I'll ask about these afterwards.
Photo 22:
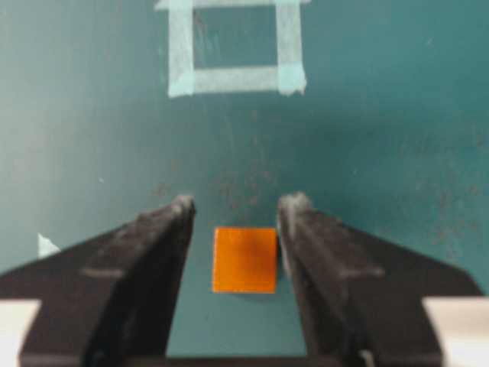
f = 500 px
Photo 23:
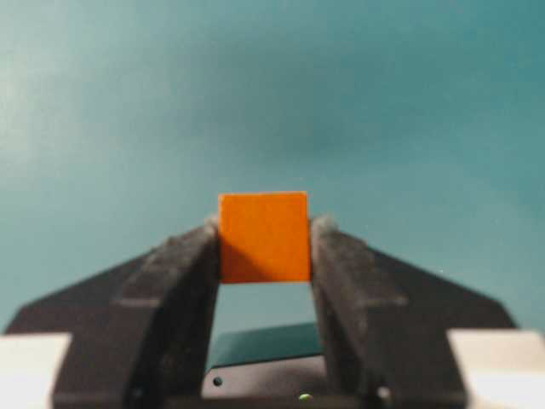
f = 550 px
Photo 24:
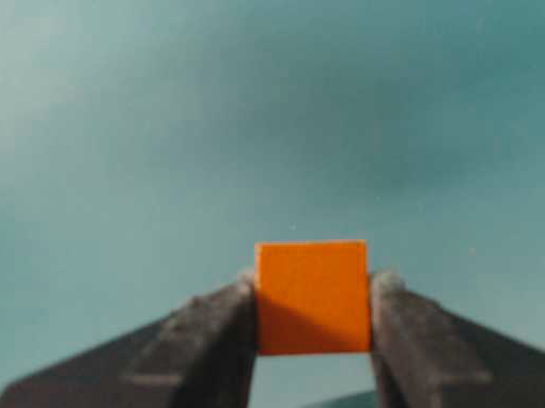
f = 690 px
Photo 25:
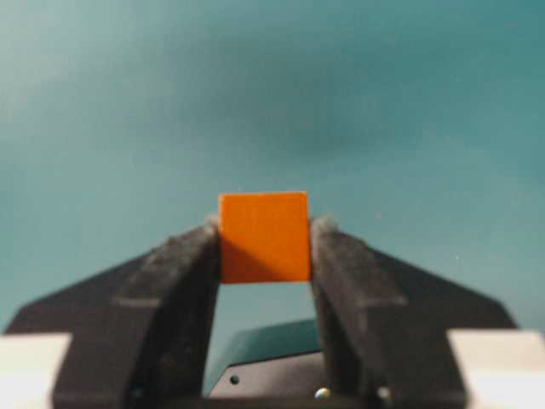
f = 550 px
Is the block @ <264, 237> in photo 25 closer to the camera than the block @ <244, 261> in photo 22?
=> Yep.
